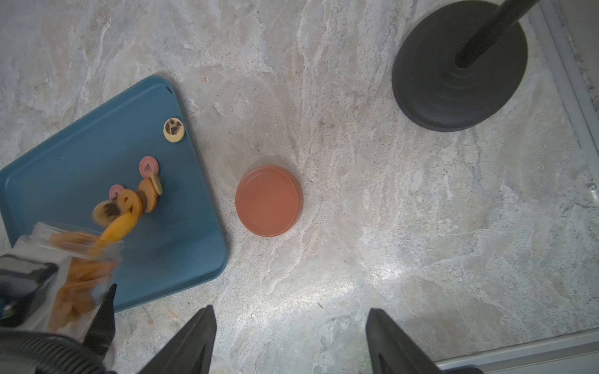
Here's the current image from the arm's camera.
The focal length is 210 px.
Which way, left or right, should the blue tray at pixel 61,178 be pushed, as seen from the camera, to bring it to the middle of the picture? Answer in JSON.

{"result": "right"}

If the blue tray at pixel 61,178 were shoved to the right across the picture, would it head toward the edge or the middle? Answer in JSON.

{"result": "the middle"}

